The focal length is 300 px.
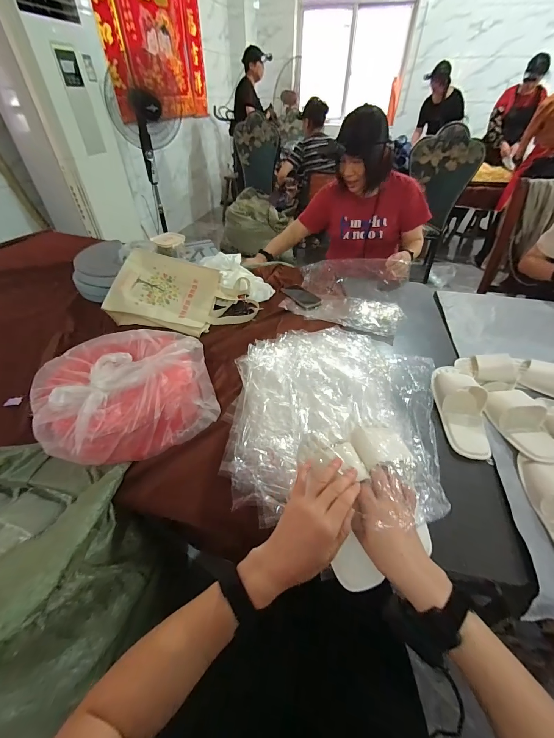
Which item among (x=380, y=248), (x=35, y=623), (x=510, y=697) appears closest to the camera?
(x=510, y=697)

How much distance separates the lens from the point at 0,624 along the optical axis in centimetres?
36.8

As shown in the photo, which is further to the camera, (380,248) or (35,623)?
(380,248)

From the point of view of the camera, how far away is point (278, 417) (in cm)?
61.7

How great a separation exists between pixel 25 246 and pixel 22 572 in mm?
1402

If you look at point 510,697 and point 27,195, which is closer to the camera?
point 510,697

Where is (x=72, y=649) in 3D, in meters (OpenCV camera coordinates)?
(-0.341, 0.469, 0.493)

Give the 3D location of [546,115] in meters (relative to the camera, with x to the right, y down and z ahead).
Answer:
(1.566, -1.472, 1.713)

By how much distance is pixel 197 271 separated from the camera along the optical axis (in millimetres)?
930

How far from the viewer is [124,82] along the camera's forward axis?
1.95 metres

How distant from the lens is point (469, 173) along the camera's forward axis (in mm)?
1677

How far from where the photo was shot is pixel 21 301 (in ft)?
3.16

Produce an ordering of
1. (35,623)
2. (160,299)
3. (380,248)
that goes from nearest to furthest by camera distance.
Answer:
(35,623) → (160,299) → (380,248)

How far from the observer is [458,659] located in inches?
12.22

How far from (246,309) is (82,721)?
33.07 inches

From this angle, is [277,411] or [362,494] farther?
[277,411]

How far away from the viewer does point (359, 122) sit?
3.190ft

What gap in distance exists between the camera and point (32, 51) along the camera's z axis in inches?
48.23

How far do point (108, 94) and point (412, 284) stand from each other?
6.418 feet

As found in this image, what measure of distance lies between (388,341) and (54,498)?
2.993 ft

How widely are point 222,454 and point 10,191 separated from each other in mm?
2034

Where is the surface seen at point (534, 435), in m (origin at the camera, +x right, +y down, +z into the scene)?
(0.531, 0.137, 0.608)

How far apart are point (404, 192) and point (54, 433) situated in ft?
4.13
